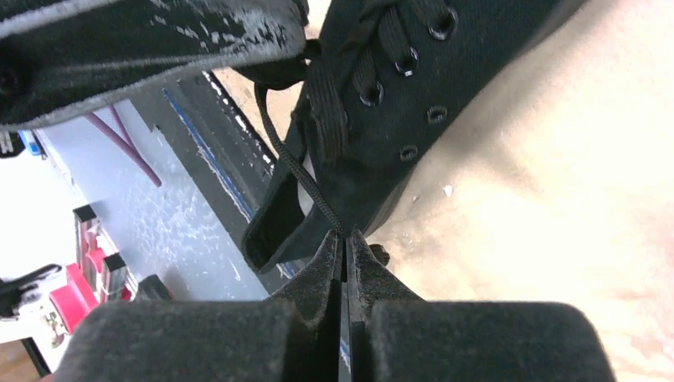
What depth does the camera see the spot at column 604, row 253 at (centimeters)? Leave out the unit.
14.5
What depth does the camera see the spot at column 218, row 178 at (centimeters)? Leave out the unit.
32.5
What depth does the camera see the spot at column 215, row 247 at (centimeters)? Leave out the unit.
37.5
What depth does the camera see the spot at column 497, row 108 at (centimeters)? Leave out the unit.
15.5
What depth does the camera see the spot at column 265, row 151 at (centimeters)? Leave out the unit.
27.5
What depth does the camera see the spot at column 226, row 65 at (centimeters)? Leave out the unit.
9.1
Depth estimate for the spot at column 208, row 121, please. Give it in centimeters. Leave out the unit.
31.0
